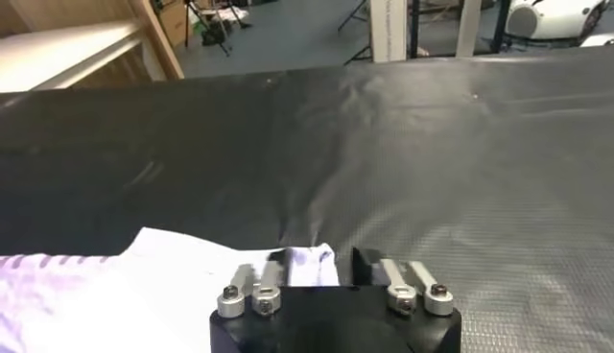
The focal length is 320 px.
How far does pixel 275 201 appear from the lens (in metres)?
0.293

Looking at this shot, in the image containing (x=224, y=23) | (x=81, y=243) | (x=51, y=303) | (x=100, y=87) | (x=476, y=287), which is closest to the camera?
(x=476, y=287)

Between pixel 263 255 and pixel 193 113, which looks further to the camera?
pixel 193 113

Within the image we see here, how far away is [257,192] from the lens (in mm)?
306

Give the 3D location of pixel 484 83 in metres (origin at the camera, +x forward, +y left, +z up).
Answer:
(0.378, -0.212, 0.118)

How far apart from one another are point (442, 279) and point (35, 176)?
486 mm

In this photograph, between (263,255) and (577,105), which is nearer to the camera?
(263,255)

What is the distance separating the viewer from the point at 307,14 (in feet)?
12.083

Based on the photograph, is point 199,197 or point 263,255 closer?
point 263,255

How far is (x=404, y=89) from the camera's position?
40.1cm

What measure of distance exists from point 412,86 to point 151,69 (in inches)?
44.18

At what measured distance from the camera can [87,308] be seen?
0.768 ft

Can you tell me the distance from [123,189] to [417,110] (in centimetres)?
34.3

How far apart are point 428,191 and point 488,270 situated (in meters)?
0.081

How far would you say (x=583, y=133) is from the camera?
0.947 ft

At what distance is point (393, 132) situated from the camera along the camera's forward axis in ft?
1.114

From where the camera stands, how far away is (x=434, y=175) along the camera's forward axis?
28.4cm

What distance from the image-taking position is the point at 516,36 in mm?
2179

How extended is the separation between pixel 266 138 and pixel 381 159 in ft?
0.457

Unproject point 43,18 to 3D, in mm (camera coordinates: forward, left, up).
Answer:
(1379, 1165, 717)

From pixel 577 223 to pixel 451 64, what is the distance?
27.6cm

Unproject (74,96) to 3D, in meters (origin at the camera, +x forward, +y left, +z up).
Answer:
(0.588, 0.441, 0.161)

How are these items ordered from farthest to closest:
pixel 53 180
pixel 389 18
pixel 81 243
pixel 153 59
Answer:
pixel 153 59
pixel 389 18
pixel 53 180
pixel 81 243
